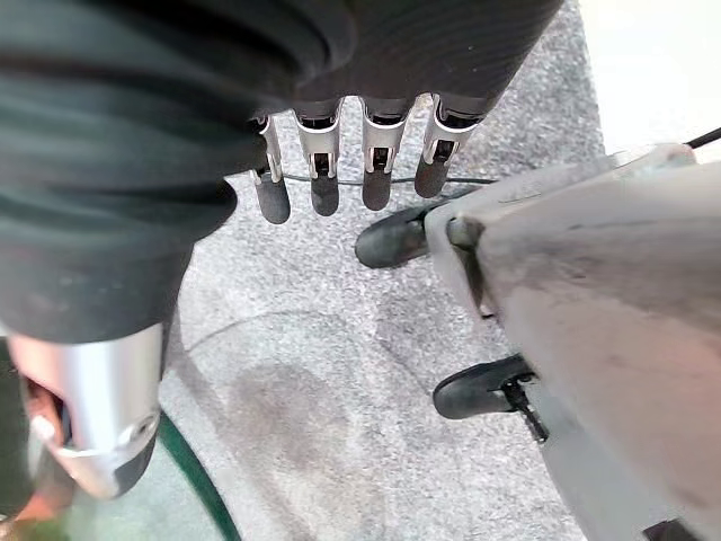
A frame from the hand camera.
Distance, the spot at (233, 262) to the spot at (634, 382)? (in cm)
Best guess: 55.6 cm.

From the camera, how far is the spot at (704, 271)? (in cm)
Its depth is about 9.1 cm.

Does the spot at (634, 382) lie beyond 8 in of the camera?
no

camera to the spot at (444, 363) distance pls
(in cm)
Roughly 57.1 cm.

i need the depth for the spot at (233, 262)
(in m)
It's 0.588 m away.

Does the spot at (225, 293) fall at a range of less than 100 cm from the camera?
yes

